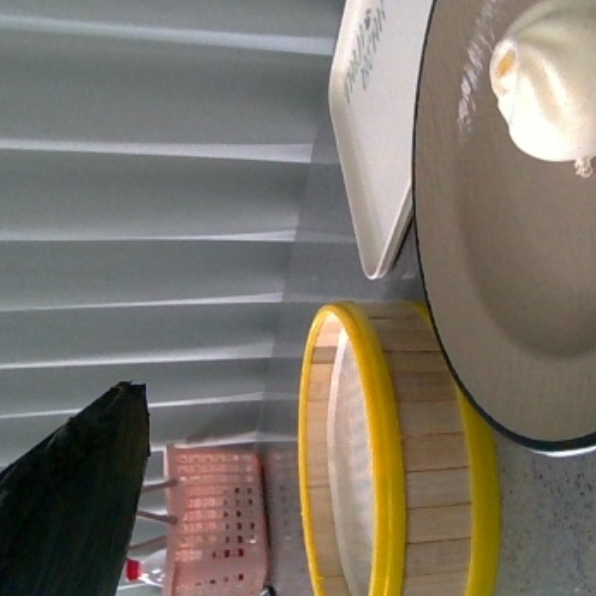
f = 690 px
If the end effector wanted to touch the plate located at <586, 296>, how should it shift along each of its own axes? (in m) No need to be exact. right by 0.07 m, down by 0.06 m, forward by 0.12 m
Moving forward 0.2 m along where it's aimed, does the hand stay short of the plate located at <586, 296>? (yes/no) no
